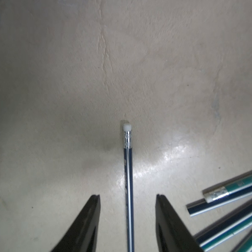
Distance from the fingertips to the dark pencil at [128, 166]: three centimetres.
